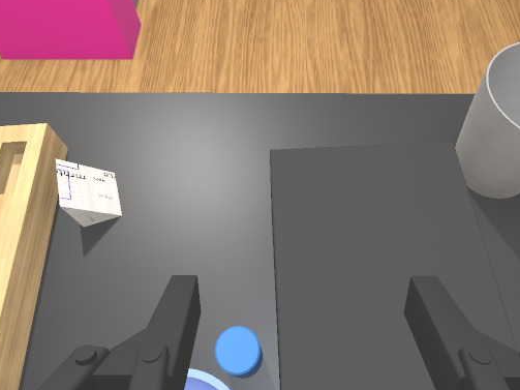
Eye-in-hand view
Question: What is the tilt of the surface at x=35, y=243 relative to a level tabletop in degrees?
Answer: 90

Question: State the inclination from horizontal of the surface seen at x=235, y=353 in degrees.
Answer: 0

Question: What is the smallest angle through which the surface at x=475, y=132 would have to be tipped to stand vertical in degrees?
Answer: 8

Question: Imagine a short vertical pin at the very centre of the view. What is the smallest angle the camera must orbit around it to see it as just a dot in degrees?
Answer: 27

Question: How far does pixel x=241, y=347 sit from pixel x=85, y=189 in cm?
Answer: 18.4

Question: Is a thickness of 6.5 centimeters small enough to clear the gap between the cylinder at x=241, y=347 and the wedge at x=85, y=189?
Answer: Yes.

